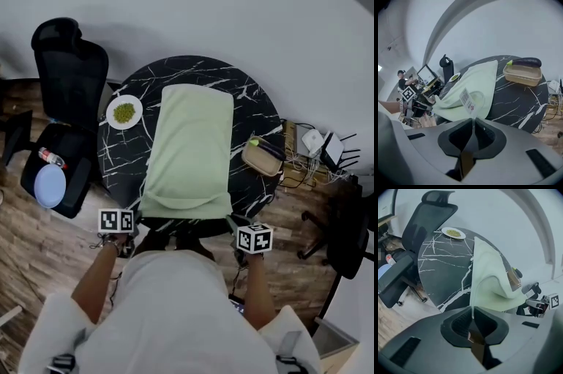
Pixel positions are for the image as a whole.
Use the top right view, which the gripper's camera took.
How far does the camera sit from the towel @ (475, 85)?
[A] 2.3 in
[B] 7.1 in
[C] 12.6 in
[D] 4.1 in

C

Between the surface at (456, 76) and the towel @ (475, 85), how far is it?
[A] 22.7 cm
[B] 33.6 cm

B

